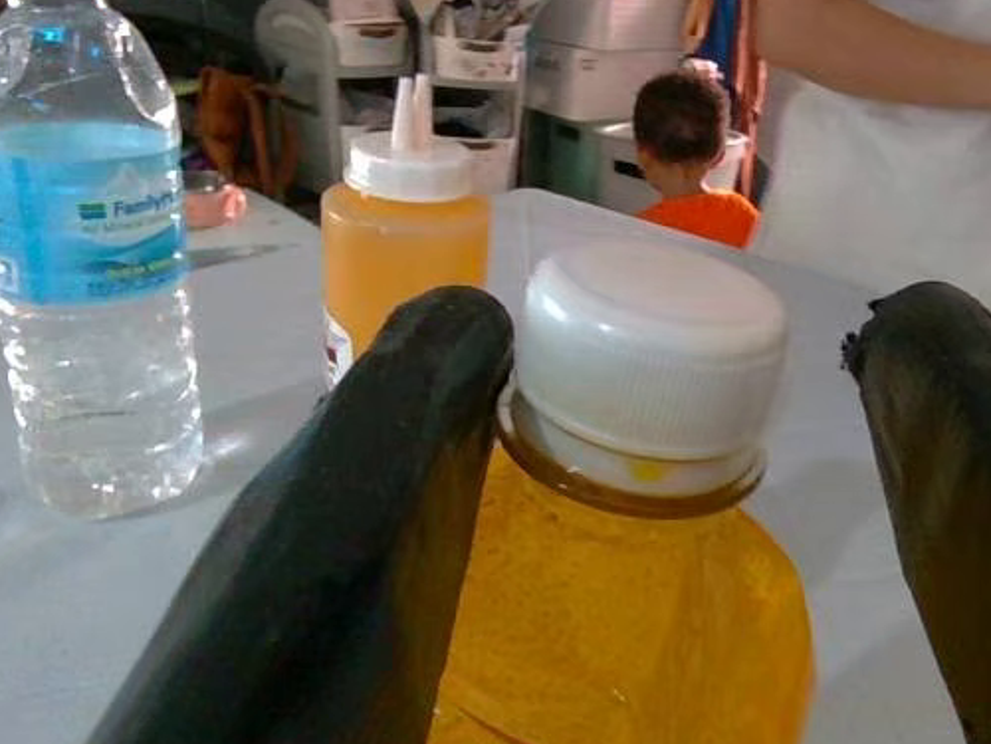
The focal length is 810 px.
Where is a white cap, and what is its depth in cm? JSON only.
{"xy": [651, 348], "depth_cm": 7.9}
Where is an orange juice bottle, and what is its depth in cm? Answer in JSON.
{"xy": [405, 221], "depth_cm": 24.0}
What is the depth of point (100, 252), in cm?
26.5
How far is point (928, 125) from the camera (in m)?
0.700
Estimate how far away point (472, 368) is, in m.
0.076
